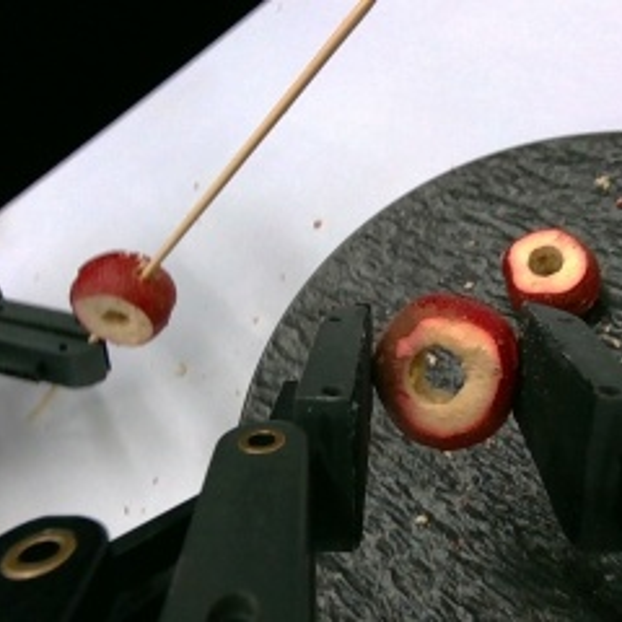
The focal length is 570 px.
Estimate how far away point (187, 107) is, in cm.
40.7
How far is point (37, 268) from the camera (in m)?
0.359
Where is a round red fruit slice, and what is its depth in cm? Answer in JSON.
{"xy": [447, 348], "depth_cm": 8.5}
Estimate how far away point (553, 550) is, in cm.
14.8
